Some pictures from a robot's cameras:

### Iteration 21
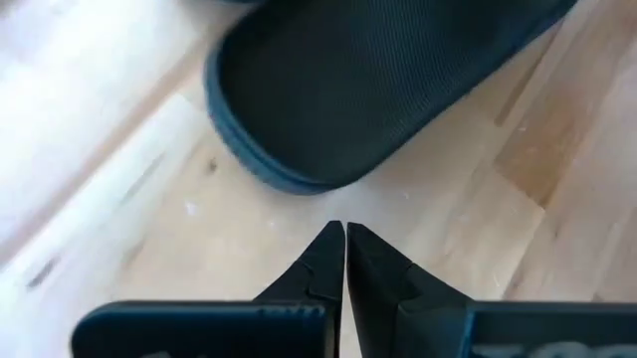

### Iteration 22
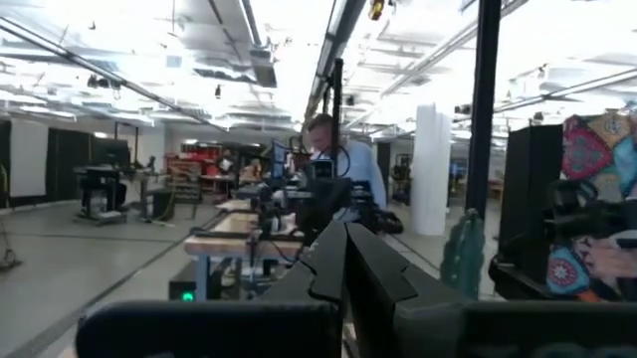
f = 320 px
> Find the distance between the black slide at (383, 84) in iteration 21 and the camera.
13.4cm.
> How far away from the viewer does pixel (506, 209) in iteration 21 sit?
16.0cm.
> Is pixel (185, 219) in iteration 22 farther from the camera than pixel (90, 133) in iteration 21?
Yes.
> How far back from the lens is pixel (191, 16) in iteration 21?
14.3cm.
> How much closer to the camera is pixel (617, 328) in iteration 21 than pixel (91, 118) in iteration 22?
554.8cm.
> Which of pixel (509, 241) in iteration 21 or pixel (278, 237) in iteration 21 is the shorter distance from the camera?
Pixel (278, 237) in iteration 21.
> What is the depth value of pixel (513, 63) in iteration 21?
17.5cm.
